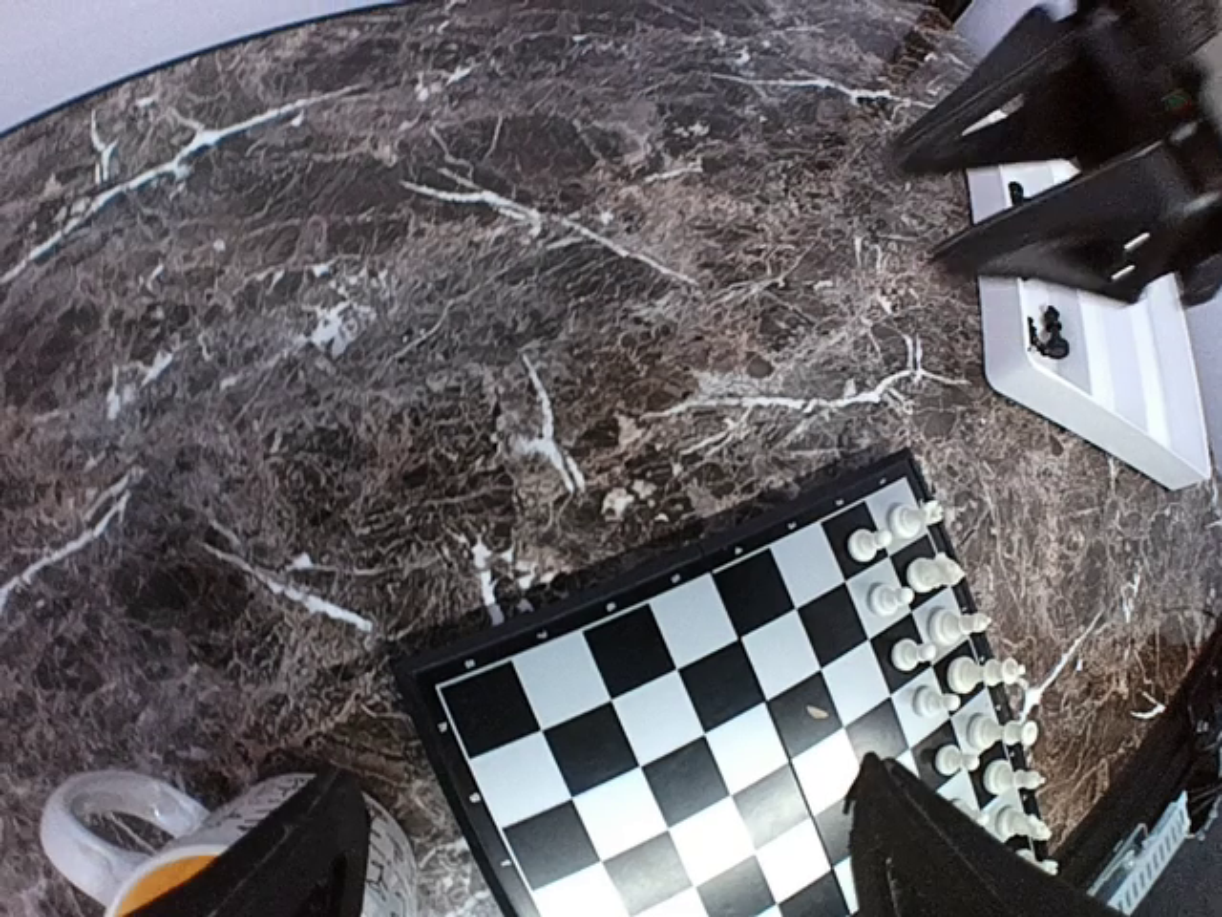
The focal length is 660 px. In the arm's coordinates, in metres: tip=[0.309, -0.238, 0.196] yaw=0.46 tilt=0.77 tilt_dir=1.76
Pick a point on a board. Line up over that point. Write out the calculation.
Board: pixel (646, 746)
Spot straight below the gripper: (503, 726)
Offset right in the image ≈ 0.060 m
Offset up in the image ≈ -0.011 m
Image right, in the arm's axes = (cos(yaw), sin(yaw)) = (cos(0.46), sin(0.46)) = (0.896, 0.444)
Image up, in the arm's axes = (-sin(yaw), cos(yaw)) = (-0.444, 0.896)
Move = offset right · image right + offset up · image up = 0.060 · (0.896, 0.444) + (-0.011) · (-0.444, 0.896) = (0.059, 0.017) m
New position = tip + move = (0.309, -0.238) + (0.059, 0.017) = (0.368, -0.221) m
Length of the move = √(0.059² + 0.017²) = 0.061 m
Already lined up (within 0.02 m)? 0.061 ≥ 0.02, so no
